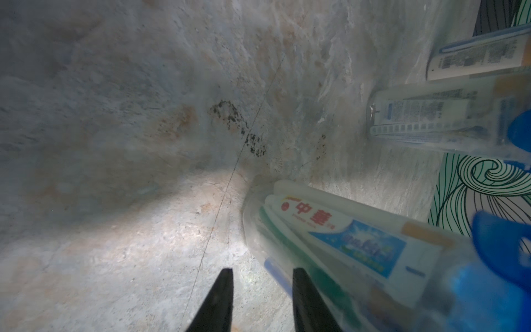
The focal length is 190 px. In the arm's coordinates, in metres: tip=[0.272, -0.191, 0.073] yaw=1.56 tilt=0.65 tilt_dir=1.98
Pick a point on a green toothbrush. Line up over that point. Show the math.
Green toothbrush: pixel (273, 227)
Where the gripper would land: (214, 220)
Offset right in the image: about 0.028 m
Offset up in the image: about 0.003 m
Image right, in the arm's axes = (cos(yaw), sin(yaw)) = (cos(1.56), sin(1.56)) = (0.011, 1.000)
Image up, in the arm's axes = (-sin(yaw), cos(yaw)) = (-1.000, 0.011)
Move = offset right * image right + offset up * image up = 0.028 * (0.011, 1.000) + 0.003 * (-1.000, 0.011) = (-0.003, 0.028) m
New position = tip + move = (0.272, -0.191) + (-0.003, 0.028) = (0.269, -0.163) m
Length of the move = sqrt((-0.003)^2 + 0.028^2) = 0.028 m
Already lined up (within 0.02 m)? 0.028 >= 0.02, so no
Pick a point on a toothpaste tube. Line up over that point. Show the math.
Toothpaste tube: pixel (345, 238)
Where the gripper would land: (214, 220)
Offset right in the image: about 0.042 m
Offset up in the image: about 0.013 m, after correcting for the viewing angle (in raw pixels, the point is below the landing spot)
Image right, in the arm's axes = (cos(yaw), sin(yaw)) = (cos(1.56), sin(1.56)) = (0.011, 1.000)
Image up, in the arm's axes = (-sin(yaw), cos(yaw)) = (-1.000, 0.011)
Move = offset right * image right + offset up * image up = 0.042 * (0.011, 1.000) + 0.013 * (-1.000, 0.011) = (-0.013, 0.042) m
New position = tip + move = (0.272, -0.191) + (-0.013, 0.042) = (0.259, -0.149) m
Length of the move = sqrt((-0.013)^2 + 0.042^2) = 0.044 m
Already lined up (within 0.02 m)? 0.044 >= 0.02, so no
